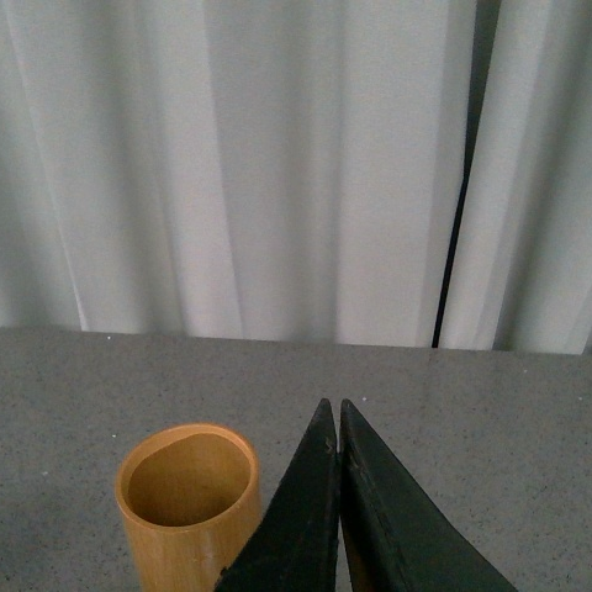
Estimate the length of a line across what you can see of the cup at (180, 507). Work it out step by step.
Actual span ≈ 7.5 cm
Edges: (121, 511), (259, 504)
Apparent span = √((259 - 121)² + (511 - 504)²) = 138 px
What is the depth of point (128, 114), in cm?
53.4
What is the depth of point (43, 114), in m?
0.506
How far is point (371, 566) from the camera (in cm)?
7.1
